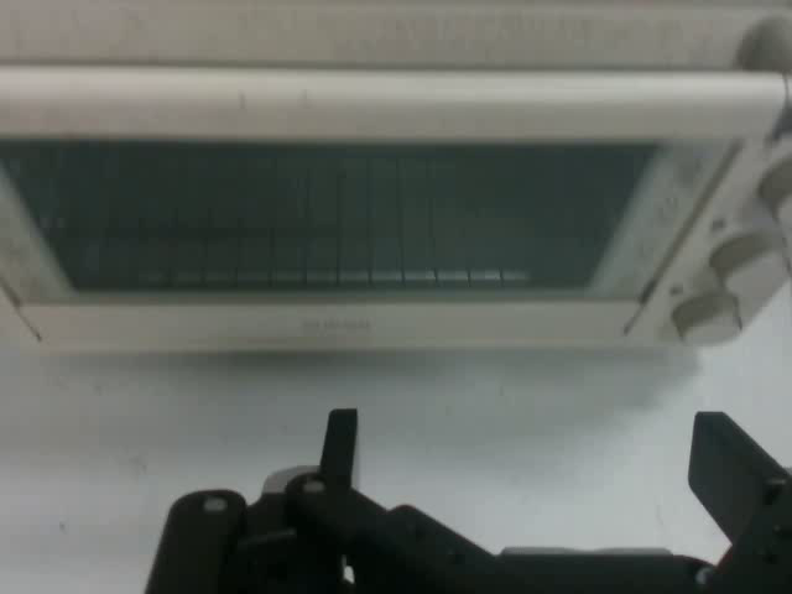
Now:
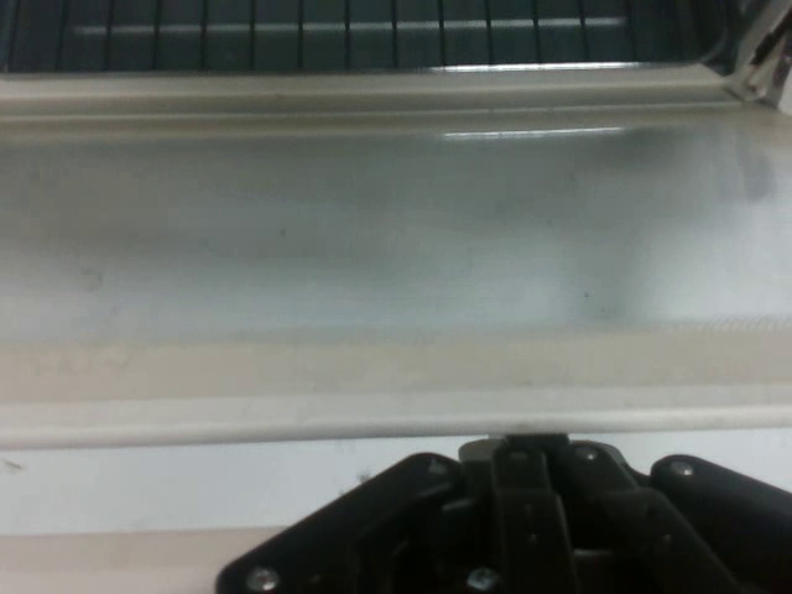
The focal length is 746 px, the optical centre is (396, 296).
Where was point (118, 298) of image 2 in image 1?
[162, 475]
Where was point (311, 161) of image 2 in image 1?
[312, 370]
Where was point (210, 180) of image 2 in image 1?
[237, 384]
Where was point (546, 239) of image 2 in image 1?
[486, 430]
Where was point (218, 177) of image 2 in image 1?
[242, 382]
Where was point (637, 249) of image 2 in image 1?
[554, 438]
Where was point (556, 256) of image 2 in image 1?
[494, 443]
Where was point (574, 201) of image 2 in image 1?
[507, 401]
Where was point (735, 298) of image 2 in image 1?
[628, 477]
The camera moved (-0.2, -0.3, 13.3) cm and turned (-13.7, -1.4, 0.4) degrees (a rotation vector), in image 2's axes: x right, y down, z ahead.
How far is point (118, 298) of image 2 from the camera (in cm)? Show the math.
In image 1: (162, 475)
Lens distortion: small
Corrected for the turn = (162, 475) rotated by (13.7, 1.4, -0.4) degrees = (189, 294)
Shift in x = 189 − 118 = 71 px
Pixels from centre = 189 − 396 = -207 px
Depth = (focal length × move right − pixels from centre × move ahead) ÷ shift = (746 × (-0.2) − (-207) × 13.3) ÷ 71 = (-149.2 − (-2753.1)) ÷ 71 = 2603.9 ÷ 71 = 36.7 cm
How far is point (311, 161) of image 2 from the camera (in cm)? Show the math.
In image 1: (312, 370)
Lens distortion: small
Corrected for the turn = (312, 370) rotated by (13.7, 1.4, -0.4) degrees = (330, 191)
Shift in y = 191 − 161 = 30 px
Pixels from centre = 191 − 296 = -105 px
Depth = (focal length × move down − pixels from centre × move ahead) ÷ shift = (746 × (-0.3) − (-105) × 13.3) ÷ 30 = (-223.8 − (-1396.5)) ÷ 30 = 1172.7 ÷ 30 = 39.1 cm
